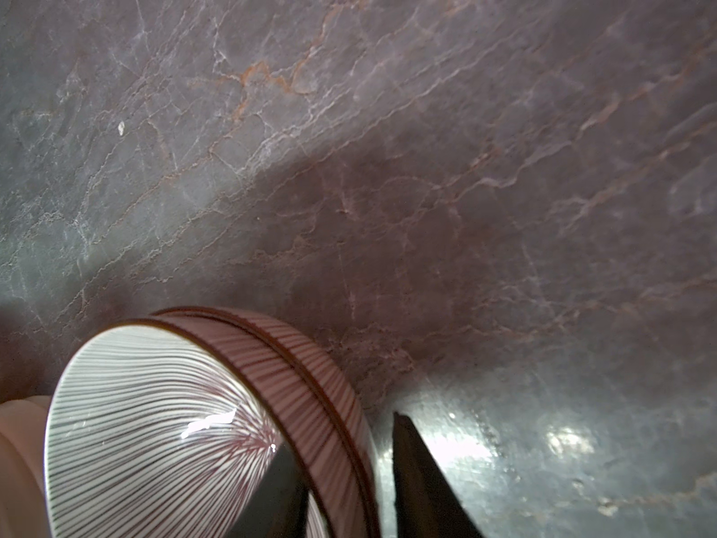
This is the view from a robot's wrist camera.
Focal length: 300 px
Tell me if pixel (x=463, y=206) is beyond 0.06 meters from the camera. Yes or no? Yes.
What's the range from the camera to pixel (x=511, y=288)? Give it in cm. It's about 11.7 centimeters away.
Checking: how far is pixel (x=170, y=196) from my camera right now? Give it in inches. About 6.6 inches from the camera.
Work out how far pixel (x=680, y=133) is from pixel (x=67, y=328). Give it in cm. The distance is about 33.2 centimeters.
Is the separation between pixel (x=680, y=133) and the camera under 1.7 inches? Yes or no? No.
